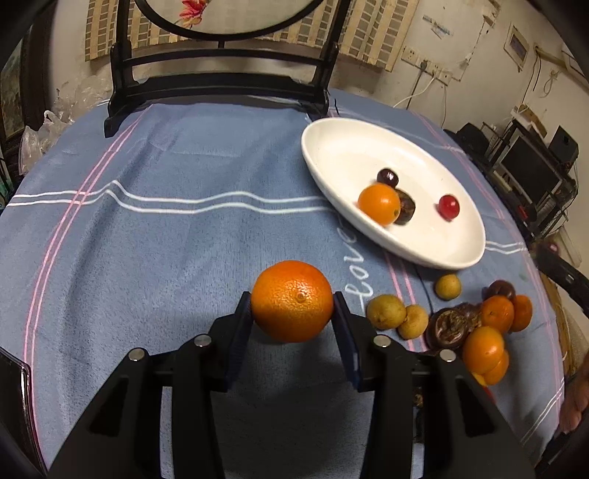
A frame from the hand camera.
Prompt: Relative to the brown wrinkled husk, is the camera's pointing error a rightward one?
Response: no

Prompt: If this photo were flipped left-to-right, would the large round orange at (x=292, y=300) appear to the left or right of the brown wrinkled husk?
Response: right

